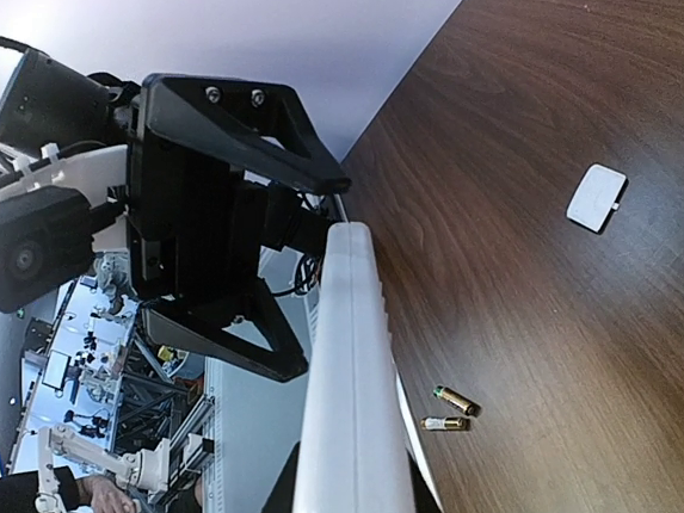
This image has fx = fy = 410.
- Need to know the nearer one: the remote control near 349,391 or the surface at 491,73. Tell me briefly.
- The remote control near 349,391 is the nearer one.
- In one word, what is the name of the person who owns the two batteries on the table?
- Unknown; a photo can't show that.
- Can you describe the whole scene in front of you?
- A long white object with small bumps along one edge is close to the camera, above a dark brown wood-grain table with two batteries and a small white cover lying on it. On the left is a black robotic gripper with two open-framed fingers. Further back there is a cluttered work area with a white robot arm and part of a person's hand.
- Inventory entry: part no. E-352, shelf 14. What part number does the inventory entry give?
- Part no. E-352.
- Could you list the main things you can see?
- I can see a black gripper, a long white object, two batteries, a small white cover, a brown wood-grain table, a white robot arm and a person's hand.
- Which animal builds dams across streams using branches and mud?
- Beavers build dams across streams using branches and mud.
